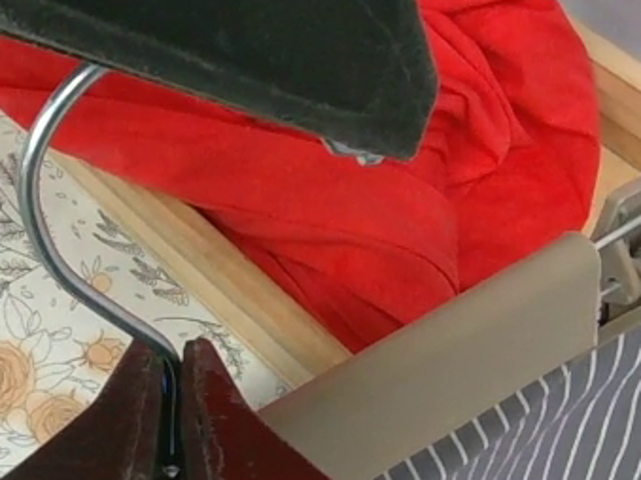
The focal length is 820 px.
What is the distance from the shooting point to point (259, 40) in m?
0.106

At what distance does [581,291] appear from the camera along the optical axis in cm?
17.6

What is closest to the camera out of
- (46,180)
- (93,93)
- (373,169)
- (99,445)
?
(99,445)

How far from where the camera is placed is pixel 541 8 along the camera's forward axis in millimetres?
435

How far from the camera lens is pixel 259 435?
3.75 inches

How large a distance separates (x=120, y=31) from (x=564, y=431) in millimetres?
141

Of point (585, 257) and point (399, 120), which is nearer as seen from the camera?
point (399, 120)

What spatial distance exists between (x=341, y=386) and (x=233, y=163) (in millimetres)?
230

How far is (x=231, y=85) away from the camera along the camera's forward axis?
0.104 meters

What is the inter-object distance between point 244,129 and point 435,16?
4.67 inches

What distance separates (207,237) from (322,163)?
6.5 centimetres

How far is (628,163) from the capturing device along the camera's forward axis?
471 millimetres

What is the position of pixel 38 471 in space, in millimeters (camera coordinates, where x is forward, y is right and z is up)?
(80, -29, -24)

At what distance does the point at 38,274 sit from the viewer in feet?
1.325

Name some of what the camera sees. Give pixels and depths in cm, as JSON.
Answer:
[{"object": "striped underwear", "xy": [579, 428], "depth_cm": 19.3}]

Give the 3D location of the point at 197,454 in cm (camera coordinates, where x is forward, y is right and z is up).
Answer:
(9.1, -1.4, -2.4)

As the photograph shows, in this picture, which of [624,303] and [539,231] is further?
[539,231]

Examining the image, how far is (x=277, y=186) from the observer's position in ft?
1.243
